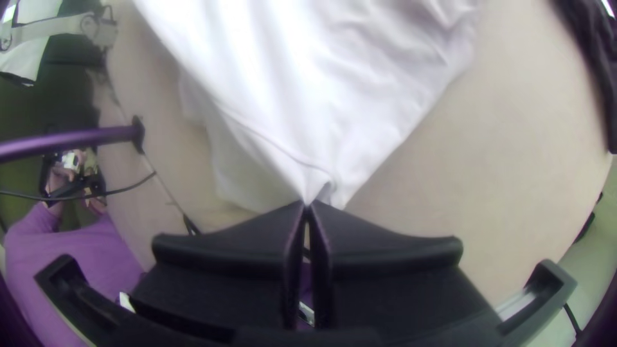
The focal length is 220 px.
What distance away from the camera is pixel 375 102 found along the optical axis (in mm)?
165

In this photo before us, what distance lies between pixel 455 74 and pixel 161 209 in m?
0.432

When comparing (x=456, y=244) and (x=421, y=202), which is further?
(x=421, y=202)

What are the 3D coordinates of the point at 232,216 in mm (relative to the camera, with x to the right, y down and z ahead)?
(-89, 82, 240)

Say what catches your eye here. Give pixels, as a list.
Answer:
- shirt (308,96)

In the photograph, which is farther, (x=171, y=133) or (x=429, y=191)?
(x=171, y=133)

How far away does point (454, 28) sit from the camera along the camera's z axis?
13.7cm

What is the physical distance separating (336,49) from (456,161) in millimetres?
136

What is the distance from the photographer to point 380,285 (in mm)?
35

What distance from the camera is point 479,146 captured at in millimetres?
146

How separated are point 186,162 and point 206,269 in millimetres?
263

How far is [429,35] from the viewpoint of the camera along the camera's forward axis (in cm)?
14.1

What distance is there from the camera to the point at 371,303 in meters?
0.031

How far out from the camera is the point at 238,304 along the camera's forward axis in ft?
0.100

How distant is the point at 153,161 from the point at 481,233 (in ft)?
1.441

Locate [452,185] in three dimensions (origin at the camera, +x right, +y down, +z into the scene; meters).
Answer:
(0.122, 0.033, 0.158)

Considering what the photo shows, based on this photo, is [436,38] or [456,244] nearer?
[456,244]

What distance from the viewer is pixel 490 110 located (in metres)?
0.139
